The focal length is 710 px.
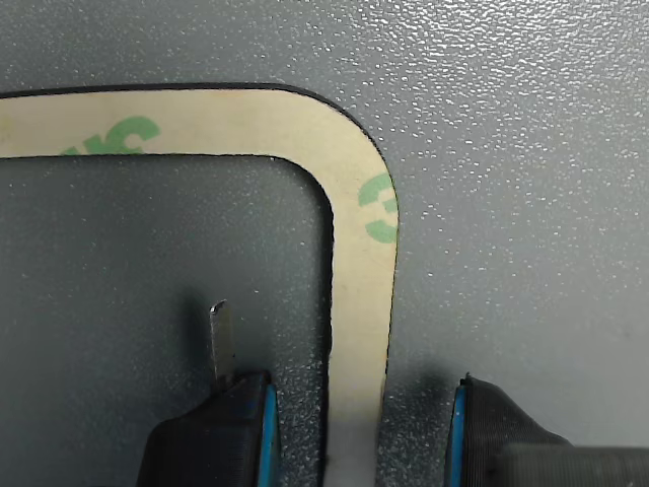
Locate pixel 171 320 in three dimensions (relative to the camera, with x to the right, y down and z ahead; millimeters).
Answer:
(-31, 11, 127)

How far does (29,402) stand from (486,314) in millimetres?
97

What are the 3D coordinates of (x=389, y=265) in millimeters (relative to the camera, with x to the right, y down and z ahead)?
(9, 1, 120)

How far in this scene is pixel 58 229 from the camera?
4.68 inches

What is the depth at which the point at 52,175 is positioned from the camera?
11.5cm

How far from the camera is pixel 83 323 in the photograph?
4.99 inches

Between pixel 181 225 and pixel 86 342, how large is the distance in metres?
0.032

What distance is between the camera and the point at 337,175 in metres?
0.113

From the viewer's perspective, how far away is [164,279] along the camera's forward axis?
0.407ft

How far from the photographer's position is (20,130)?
0.348 feet

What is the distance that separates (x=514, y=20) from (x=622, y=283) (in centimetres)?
5.7

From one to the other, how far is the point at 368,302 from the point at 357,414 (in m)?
0.025

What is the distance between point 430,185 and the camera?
12.0cm

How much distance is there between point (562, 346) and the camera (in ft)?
0.440

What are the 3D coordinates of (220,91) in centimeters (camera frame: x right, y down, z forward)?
(-1.8, -2.7, 10.7)

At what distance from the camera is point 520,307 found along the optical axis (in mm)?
130

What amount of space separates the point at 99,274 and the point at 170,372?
0.95 inches

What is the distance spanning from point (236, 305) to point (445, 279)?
0.038 meters
